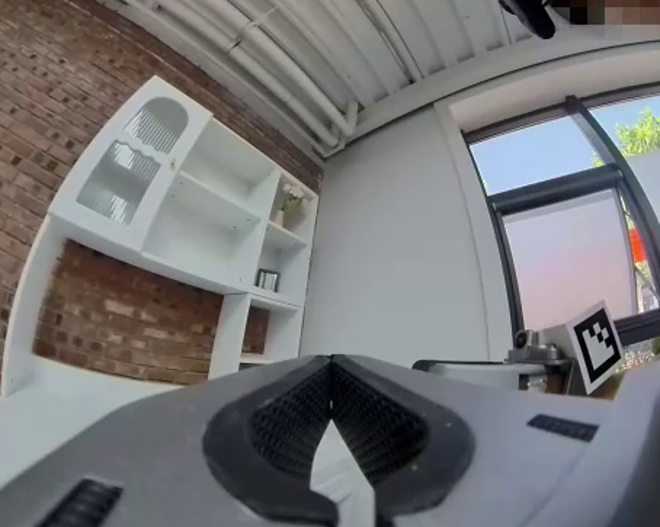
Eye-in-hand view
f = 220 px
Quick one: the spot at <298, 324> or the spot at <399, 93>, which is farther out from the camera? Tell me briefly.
The spot at <399, 93>, it's more distant.
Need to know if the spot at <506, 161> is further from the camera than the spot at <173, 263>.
yes
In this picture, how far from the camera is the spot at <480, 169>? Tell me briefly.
Its depth is about 1.28 meters.
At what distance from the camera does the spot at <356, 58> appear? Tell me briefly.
I'd estimate 1.26 meters.
